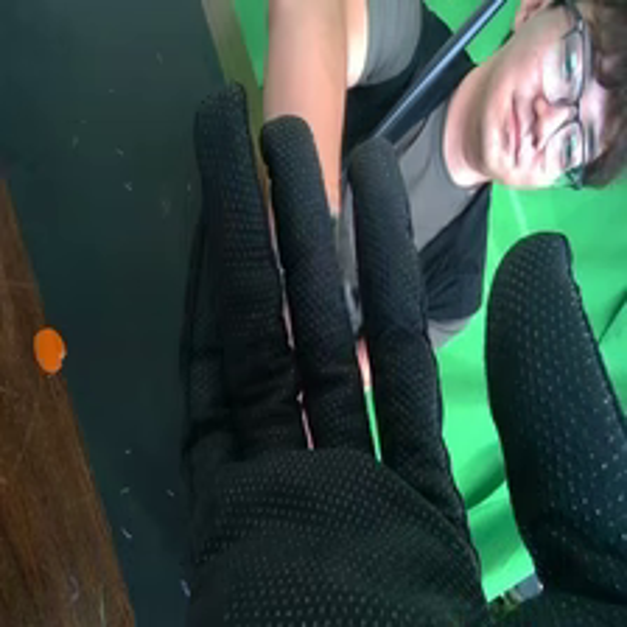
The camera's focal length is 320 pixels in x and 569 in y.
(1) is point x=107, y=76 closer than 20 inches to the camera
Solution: Yes
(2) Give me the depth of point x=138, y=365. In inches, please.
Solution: Approx. 8 inches
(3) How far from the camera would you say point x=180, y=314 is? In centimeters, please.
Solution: Approx. 23 centimeters
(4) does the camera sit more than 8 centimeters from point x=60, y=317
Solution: Yes
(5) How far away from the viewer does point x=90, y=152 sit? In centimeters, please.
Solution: Approx. 20 centimeters
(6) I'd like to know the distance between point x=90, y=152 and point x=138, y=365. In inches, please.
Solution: Approx. 3 inches
